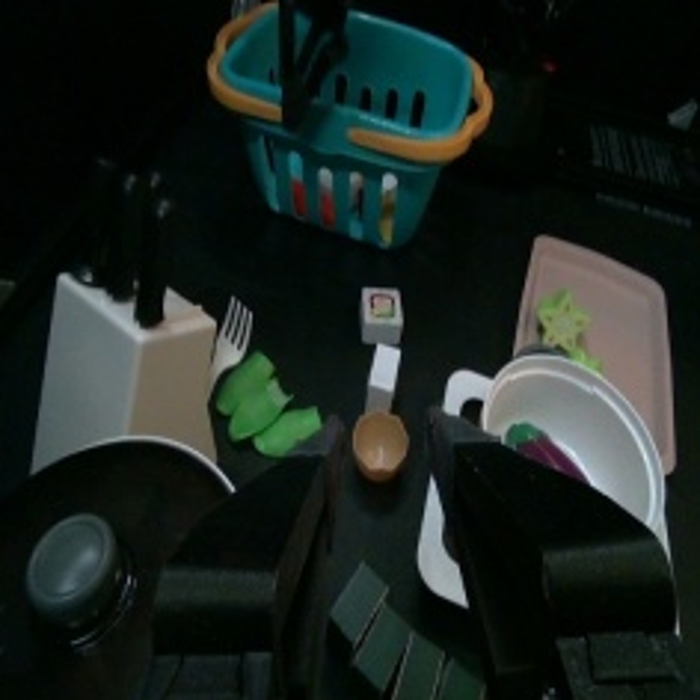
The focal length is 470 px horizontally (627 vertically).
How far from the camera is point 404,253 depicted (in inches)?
20.37

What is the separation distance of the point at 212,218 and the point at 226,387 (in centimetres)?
18.8

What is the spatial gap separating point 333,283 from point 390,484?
182 millimetres

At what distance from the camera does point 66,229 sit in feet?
1.555

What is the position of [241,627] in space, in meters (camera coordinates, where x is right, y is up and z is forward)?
(-0.016, -0.031, 0.069)

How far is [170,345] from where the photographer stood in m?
0.268

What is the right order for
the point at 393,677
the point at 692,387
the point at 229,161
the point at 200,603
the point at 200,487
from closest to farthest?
the point at 200,603, the point at 200,487, the point at 393,677, the point at 692,387, the point at 229,161

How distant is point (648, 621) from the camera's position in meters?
0.069

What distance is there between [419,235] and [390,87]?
5.58 inches

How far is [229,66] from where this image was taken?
1.476ft

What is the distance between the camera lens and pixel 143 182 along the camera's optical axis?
0.256 meters

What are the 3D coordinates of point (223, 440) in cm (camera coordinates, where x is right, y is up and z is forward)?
(-10.2, -5.5, 37.7)

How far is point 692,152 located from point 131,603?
863 millimetres

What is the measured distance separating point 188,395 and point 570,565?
10.29 inches

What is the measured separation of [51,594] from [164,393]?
0.462 ft

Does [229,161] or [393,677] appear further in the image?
[229,161]

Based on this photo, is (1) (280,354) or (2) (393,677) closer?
(2) (393,677)

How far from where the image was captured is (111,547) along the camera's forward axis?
15.1 cm

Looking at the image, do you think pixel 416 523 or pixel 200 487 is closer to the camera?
pixel 200 487

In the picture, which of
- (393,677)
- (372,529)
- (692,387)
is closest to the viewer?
(393,677)

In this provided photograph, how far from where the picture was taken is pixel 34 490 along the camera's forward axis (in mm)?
179

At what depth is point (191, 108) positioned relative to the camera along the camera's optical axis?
2.071 ft

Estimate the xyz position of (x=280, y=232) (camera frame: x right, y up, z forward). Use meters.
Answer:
(-0.077, 0.097, 0.518)
